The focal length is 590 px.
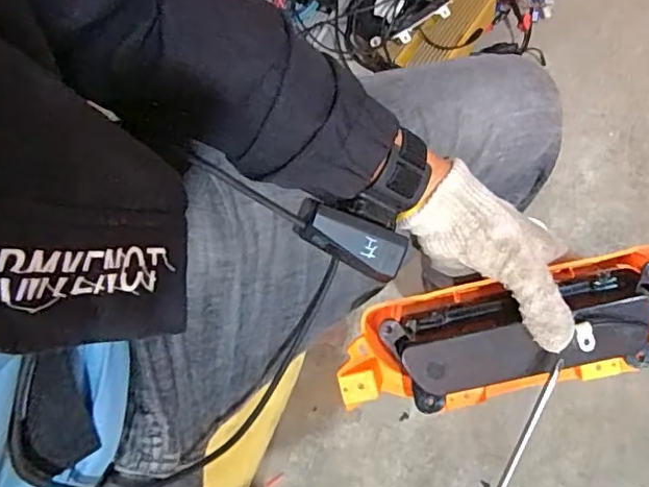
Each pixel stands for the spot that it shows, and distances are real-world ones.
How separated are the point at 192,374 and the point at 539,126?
12.41 inches

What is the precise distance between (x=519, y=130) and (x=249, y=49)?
0.222m

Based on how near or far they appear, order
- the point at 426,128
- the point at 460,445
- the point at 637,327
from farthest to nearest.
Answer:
the point at 460,445 > the point at 426,128 > the point at 637,327

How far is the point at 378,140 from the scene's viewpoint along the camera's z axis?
378 millimetres

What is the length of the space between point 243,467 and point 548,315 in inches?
11.89

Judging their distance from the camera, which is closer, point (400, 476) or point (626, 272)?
point (626, 272)

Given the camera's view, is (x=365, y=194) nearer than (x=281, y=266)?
Yes

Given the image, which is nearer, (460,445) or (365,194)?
(365,194)

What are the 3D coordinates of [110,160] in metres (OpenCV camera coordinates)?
(-0.082, -0.034, 0.250)

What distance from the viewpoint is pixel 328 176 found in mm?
385

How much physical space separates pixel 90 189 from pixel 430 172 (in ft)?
0.752

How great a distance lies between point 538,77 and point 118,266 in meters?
0.355

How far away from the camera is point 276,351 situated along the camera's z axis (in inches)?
18.41

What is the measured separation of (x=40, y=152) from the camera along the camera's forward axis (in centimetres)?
22.6

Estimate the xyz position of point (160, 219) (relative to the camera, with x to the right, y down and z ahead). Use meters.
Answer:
(-0.072, -0.012, 0.288)

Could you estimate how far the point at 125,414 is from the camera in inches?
15.26

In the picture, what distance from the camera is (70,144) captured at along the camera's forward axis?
0.765ft

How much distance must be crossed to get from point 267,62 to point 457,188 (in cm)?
15.4

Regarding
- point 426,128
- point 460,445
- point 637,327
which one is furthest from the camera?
point 460,445

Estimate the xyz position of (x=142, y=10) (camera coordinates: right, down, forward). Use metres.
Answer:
(-0.086, -0.113, 0.295)

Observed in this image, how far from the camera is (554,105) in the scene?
0.457 m

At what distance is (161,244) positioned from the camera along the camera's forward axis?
0.962 ft

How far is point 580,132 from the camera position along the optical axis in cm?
94.3
